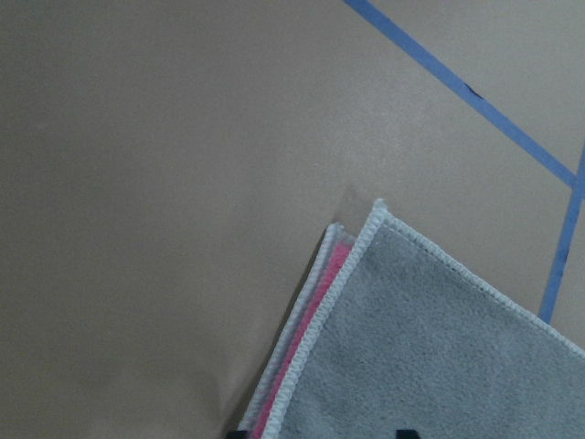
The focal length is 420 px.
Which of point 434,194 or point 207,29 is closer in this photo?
point 207,29

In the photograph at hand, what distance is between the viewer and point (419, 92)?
22.5 centimetres

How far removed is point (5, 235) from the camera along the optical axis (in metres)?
0.149

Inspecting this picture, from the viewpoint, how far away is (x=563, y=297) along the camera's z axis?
9.76 inches

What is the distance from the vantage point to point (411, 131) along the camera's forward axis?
0.220 m

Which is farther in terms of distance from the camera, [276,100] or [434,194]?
[434,194]

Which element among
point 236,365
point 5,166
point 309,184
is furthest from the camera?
point 309,184

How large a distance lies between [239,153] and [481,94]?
150 mm

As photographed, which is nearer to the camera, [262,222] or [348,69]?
[262,222]

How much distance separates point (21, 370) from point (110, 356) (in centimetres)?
2.9

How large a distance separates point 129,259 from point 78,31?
91mm

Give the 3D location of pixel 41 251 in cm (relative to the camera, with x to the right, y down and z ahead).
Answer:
(-9.0, 1.1, 15.2)

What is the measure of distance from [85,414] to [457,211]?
0.193 metres

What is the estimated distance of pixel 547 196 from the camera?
25.3cm

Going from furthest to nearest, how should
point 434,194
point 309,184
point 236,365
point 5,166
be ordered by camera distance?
point 434,194, point 309,184, point 236,365, point 5,166

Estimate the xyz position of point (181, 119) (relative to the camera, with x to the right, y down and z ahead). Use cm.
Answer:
(-4.6, -4.2, 17.6)

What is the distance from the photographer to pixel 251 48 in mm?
192

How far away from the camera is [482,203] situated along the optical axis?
0.233 m

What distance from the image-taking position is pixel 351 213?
0.201 meters

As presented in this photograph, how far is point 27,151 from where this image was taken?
154mm

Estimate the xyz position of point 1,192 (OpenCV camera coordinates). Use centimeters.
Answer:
(-10.3, -1.0, 15.0)

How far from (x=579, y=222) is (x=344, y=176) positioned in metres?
0.166

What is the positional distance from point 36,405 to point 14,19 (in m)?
0.140
